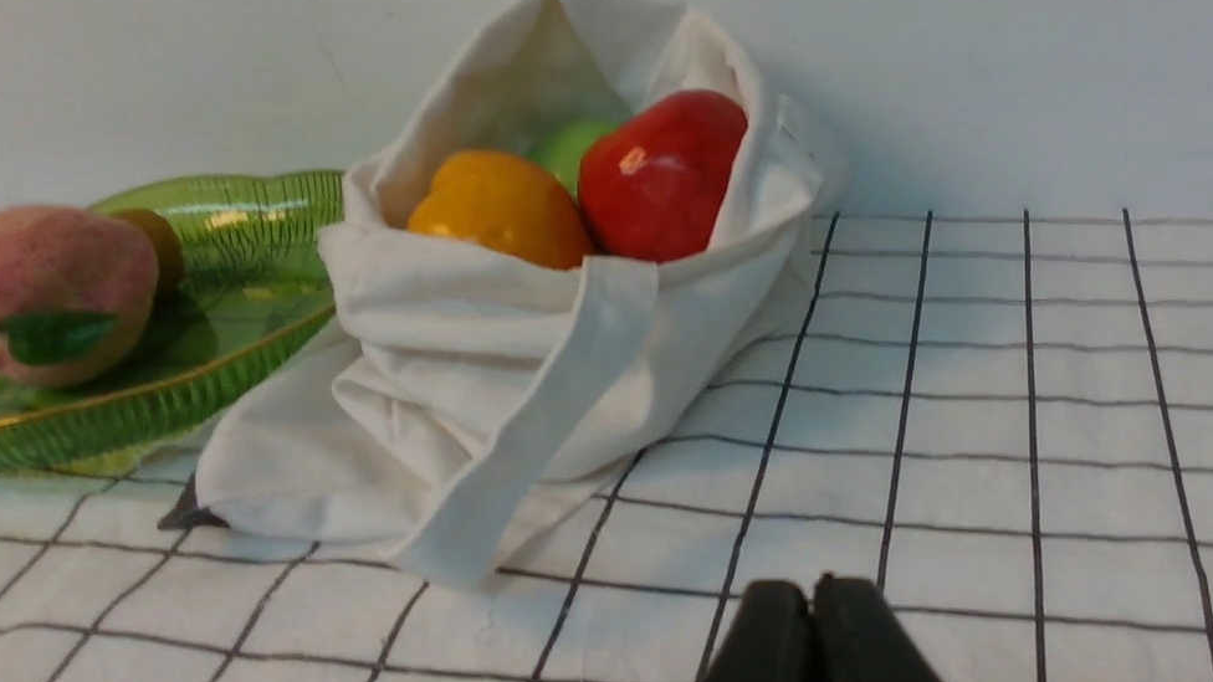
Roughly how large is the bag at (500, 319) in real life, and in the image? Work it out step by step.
Physical size ≈ 24.9 cm
Endpoints: (294, 538), (749, 58)
Size in the image = √((749 − 294)² + (538 − 58)²) = 661 px
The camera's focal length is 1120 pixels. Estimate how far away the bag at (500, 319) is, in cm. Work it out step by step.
Depth = focal length × physical size / size in the image = 1120 × 24.9 / 661 = 42.2 cm
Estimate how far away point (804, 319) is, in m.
0.502
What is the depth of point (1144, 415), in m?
0.427
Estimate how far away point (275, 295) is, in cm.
55.1
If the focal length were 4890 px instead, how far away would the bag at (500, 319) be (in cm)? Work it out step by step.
Depth = focal length × physical size / size in the image = 4890 × 24.9 / 661 = 184.2 cm
